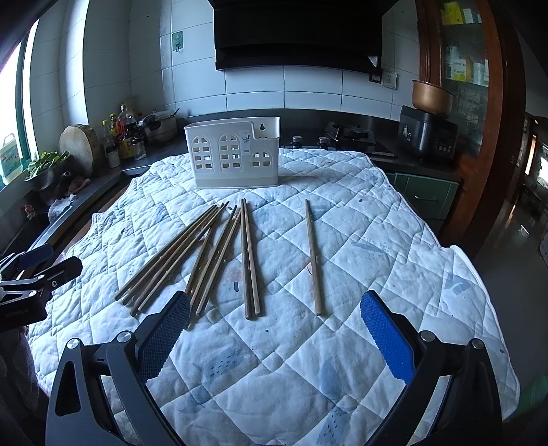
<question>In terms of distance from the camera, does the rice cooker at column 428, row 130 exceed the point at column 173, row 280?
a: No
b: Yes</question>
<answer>b</answer>
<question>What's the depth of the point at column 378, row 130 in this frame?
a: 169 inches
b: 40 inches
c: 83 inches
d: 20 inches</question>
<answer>b</answer>
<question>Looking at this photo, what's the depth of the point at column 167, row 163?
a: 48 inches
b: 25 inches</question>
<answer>b</answer>
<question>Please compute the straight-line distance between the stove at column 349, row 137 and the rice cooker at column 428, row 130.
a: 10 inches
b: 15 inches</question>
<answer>b</answer>
